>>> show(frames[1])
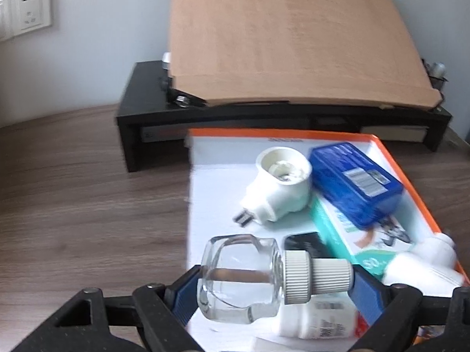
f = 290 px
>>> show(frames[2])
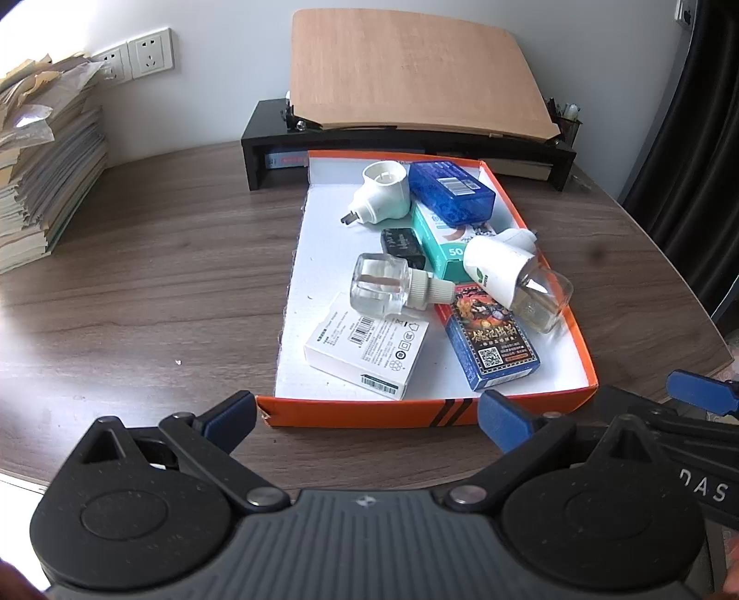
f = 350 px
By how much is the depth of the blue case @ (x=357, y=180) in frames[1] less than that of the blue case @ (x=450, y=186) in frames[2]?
2.5 inches
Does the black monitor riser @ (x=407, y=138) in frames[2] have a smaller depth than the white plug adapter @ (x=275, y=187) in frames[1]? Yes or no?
no
